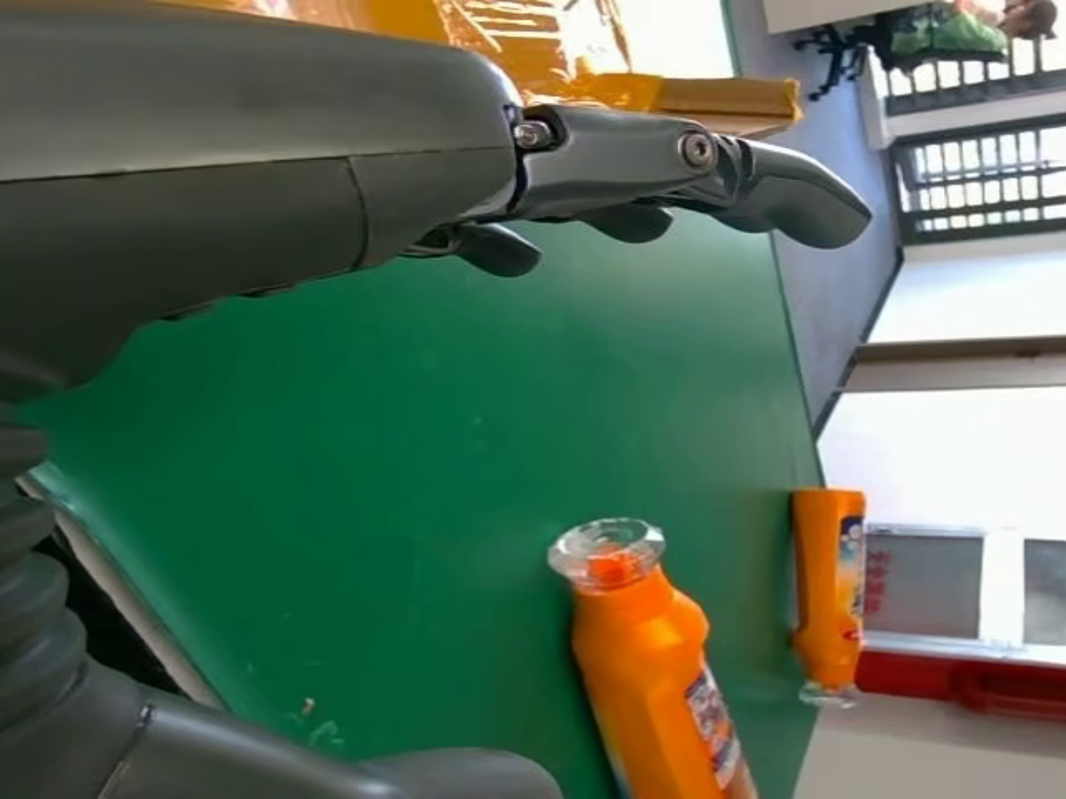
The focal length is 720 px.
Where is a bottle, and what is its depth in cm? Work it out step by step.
Location: (826, 508)
Edges: (828, 490), (828, 704)
Apparent size = 704 - 490 = 214 px
Physical size ≈ 20.4 cm
Distance = focal length · physical size / apparent size = 720 · 20.4 / 214 = 68.6 cm
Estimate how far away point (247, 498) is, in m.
0.262
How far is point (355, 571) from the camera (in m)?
0.301
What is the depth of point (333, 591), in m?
0.291
